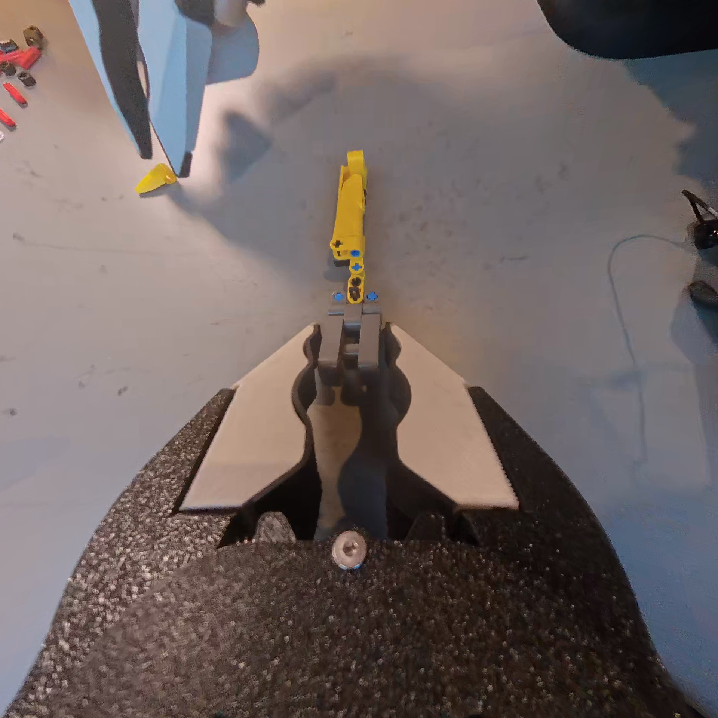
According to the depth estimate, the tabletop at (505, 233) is 17 cm from the camera.
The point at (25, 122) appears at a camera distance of 19 cm.
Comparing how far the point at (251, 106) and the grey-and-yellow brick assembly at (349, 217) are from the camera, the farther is the point at (251, 106).
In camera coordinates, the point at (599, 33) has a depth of 20 cm.
